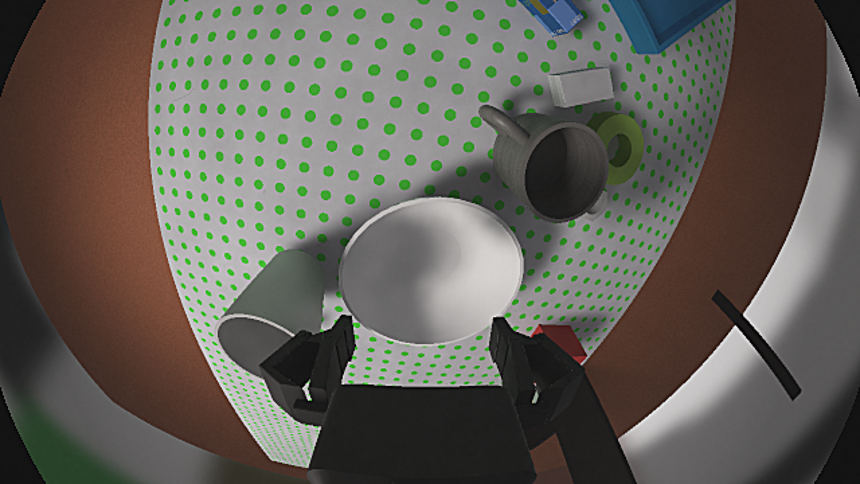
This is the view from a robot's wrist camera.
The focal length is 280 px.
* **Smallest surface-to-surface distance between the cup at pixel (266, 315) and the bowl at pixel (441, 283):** 2.2 cm
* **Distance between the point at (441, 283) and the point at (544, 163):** 14.9 cm
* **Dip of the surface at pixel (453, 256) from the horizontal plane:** 0°
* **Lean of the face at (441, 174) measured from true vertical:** 90°
